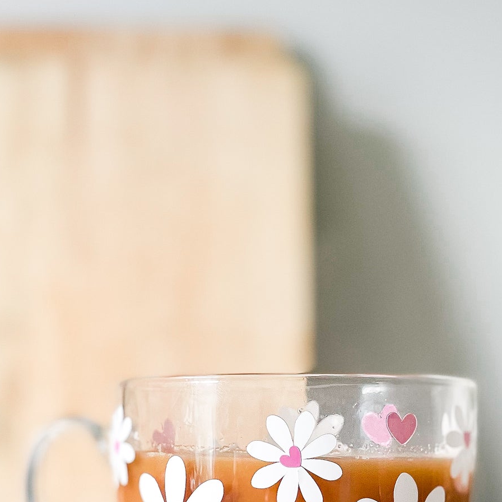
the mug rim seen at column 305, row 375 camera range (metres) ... 0.43
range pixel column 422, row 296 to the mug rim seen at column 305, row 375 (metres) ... 0.24
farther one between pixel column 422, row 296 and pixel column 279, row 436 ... pixel column 422, row 296
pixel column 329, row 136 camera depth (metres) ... 0.66
